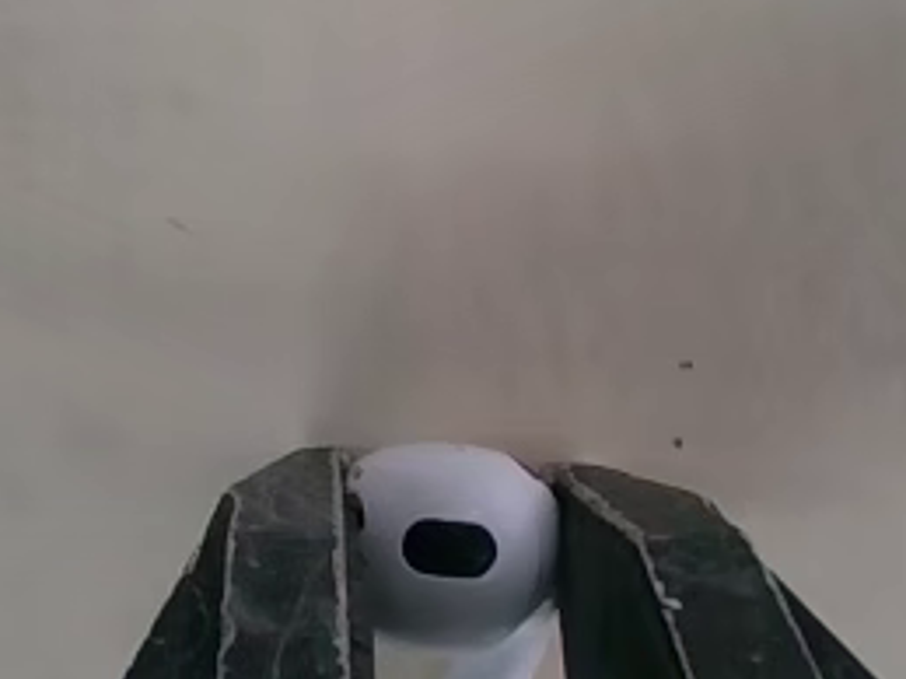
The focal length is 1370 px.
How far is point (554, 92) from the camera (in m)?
0.093
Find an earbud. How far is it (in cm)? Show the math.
Location: (456, 523)
Opposite edges: (398, 640), (554, 620)
Apparent span = √((554 − 398)² + (640 − 620)²) = 157 px
Real span ≈ 1.2 cm
Depth = focal length × real span / apparent span = 1370 × 1.2 / 157 = 10.5 cm
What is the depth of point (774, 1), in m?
0.090
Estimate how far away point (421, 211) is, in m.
0.096
